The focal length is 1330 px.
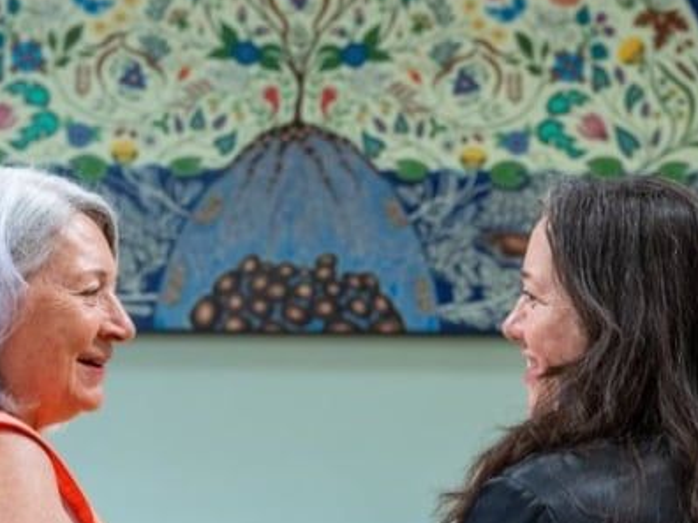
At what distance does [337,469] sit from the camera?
2378 mm

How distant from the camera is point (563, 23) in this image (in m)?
2.42

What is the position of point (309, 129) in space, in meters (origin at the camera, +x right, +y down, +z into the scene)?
(-0.07, -0.24, 2.37)

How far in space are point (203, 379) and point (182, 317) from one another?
119 mm

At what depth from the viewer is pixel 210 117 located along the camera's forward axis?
2.37 m

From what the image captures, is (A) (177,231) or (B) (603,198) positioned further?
(A) (177,231)

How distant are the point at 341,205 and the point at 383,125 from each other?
6.4 inches

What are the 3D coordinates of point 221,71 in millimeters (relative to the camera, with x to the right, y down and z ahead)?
(-228, -340, 2377)

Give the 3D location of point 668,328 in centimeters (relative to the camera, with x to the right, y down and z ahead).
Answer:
(28, 6, 118)

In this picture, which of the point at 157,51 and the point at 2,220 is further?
the point at 157,51

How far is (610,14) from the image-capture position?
7.95 feet

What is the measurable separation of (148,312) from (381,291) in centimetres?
41

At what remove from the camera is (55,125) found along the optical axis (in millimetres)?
2363

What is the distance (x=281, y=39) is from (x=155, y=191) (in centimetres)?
35

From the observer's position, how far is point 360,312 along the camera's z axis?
2.35 meters

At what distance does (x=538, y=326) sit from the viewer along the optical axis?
49.2 inches

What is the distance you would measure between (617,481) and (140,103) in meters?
1.47

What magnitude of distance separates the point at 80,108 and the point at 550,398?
1.39 m

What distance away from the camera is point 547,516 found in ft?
3.55

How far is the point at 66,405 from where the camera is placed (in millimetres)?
1306

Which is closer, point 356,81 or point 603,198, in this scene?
point 603,198
